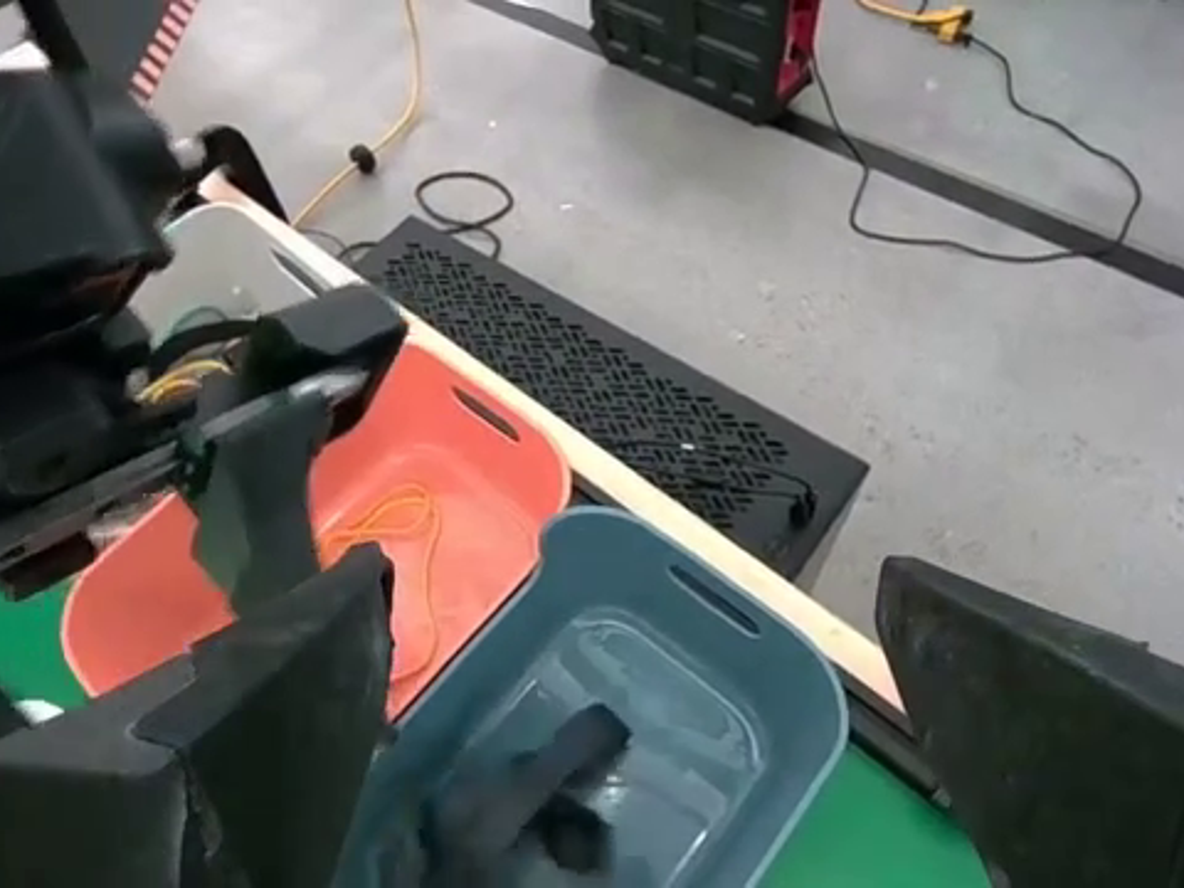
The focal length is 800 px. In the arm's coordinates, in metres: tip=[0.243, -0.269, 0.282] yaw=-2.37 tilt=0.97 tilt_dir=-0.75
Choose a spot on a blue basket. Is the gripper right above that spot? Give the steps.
Blue basket: at (632, 632)
Where the gripper would land: (646, 860)
Gap right in the image ≈ -0.001 m
Gap up in the image ≈ 0.098 m
Image right, in the arm's axes = (cos(yaw), sin(yaw)) = (cos(-2.37), sin(-2.37)) = (-0.717, -0.697)
Image up, in the arm's axes = (-sin(yaw), cos(yaw)) = (0.697, -0.717)
Move = gap right × image right + gap up × image up = -0.001 × (-0.717, -0.697) + 0.098 × (0.697, -0.717) = (0.069, -0.070) m
New position = tip + move = (0.243, -0.269) + (0.069, -0.070) = (0.312, -0.339) m
Distance to move = √(0.069² + (-0.070)²) = 0.098 m
Lined up (within 0.02 m)? 0.098 ≥ 0.02, so no
